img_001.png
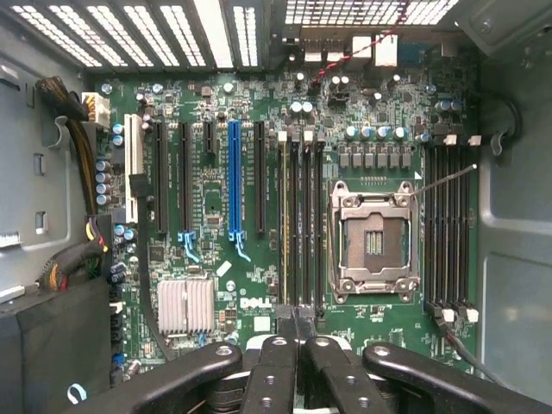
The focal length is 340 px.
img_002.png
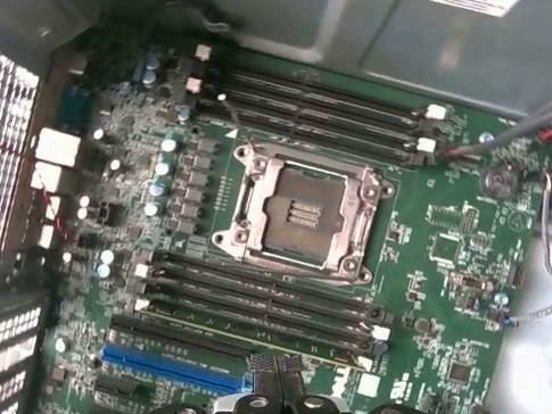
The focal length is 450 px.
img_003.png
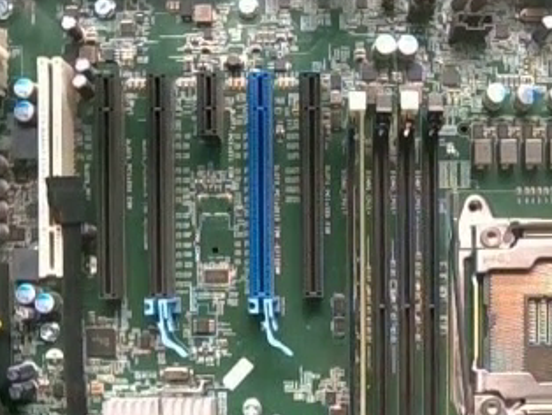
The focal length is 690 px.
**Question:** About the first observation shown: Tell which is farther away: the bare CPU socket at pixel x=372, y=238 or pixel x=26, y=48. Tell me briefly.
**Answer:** The farther one is the bare CPU socket at pixel x=372, y=238.

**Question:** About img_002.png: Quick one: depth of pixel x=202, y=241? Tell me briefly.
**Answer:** Pixel x=202, y=241 sits about 28.2 cm away.

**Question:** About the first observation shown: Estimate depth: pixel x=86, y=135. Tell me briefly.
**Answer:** Its depth is about 25.9 cm.

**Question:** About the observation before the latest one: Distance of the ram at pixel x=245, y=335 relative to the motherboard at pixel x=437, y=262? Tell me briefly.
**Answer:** Straight line: 13.0 cm.

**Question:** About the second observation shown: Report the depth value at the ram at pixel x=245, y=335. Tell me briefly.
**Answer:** Looks like 28.0 cm.

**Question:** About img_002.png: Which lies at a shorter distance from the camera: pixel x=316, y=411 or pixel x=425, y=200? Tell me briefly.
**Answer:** Going with pixel x=316, y=411.

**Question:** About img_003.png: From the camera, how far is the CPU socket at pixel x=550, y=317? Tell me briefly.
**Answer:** The CPU socket at pixel x=550, y=317 sits about 27.2 cm away.

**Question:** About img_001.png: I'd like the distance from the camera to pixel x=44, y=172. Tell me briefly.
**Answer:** It's about 22.5 cm away.

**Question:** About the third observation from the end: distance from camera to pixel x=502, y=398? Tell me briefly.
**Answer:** Close to 7.9 cm.

